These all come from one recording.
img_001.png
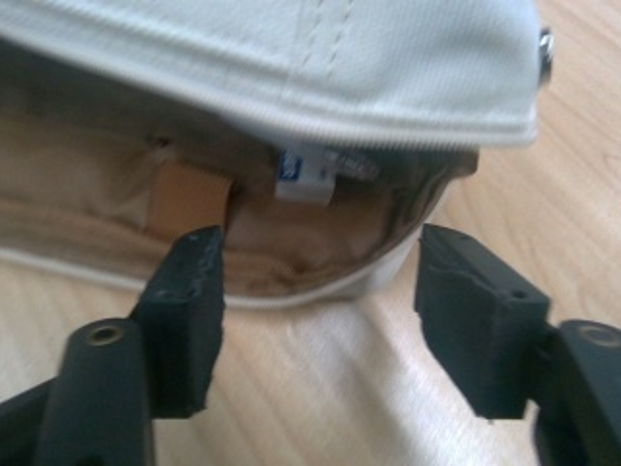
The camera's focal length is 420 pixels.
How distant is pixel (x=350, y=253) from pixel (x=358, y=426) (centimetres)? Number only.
5.1

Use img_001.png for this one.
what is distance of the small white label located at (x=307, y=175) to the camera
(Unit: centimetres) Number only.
13.5

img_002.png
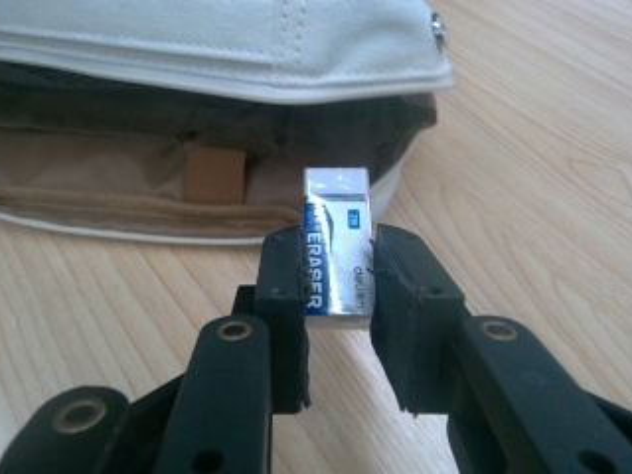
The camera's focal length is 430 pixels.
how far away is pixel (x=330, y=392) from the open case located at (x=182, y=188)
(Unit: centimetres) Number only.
9.8

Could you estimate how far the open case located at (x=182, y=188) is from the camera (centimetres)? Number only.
17.4

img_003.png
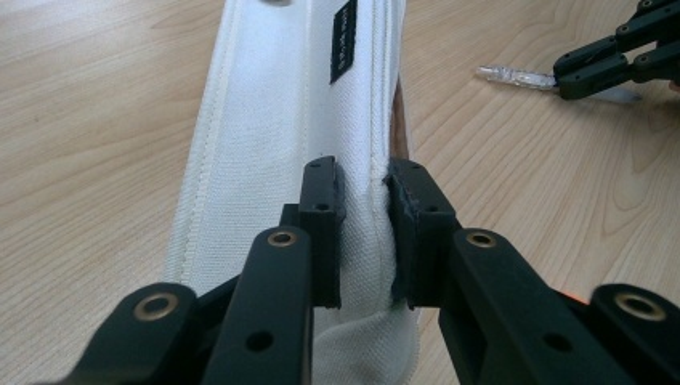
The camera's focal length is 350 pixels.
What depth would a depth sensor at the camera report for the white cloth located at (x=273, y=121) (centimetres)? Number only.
18.9

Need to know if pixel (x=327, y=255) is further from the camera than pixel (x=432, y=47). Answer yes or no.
no

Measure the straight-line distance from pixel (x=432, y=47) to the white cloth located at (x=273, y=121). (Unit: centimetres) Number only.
14.8

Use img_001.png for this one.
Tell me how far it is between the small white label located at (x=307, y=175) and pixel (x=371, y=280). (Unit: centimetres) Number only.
4.0

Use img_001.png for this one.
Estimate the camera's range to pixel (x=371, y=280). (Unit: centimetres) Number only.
13.9

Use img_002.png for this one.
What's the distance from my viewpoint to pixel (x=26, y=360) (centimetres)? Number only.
14.9

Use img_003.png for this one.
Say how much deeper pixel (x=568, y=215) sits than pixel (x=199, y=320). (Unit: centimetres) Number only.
15.6

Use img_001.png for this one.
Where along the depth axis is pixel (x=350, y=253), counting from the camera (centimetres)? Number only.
13.6

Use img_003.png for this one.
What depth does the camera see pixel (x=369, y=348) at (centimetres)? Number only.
9.5

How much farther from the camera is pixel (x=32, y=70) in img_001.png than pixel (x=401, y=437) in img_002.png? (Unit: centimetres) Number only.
2.3

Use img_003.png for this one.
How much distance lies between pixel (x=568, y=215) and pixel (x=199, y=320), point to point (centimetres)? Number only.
23.0

